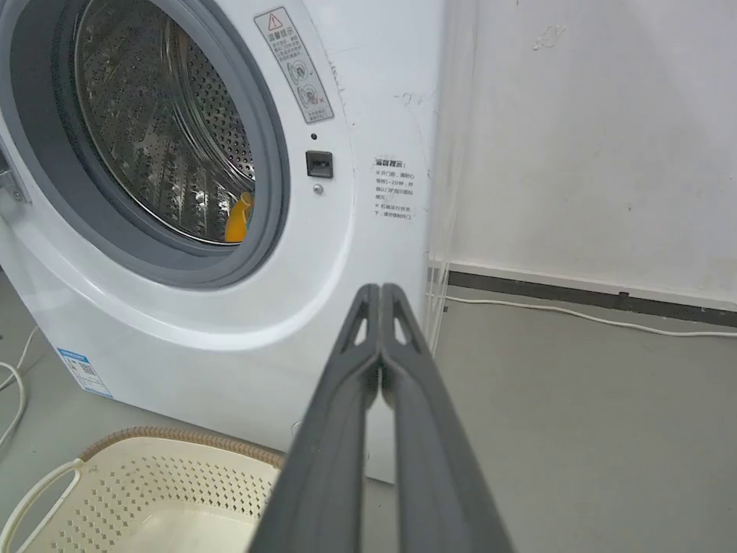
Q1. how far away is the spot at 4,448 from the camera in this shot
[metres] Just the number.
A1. 0.622

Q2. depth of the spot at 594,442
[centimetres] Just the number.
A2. 61.0

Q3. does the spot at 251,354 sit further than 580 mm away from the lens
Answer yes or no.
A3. No

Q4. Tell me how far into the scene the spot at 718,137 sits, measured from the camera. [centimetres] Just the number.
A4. 62.8

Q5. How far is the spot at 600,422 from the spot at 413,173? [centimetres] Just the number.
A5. 61.2

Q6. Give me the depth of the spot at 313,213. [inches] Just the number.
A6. 13.5

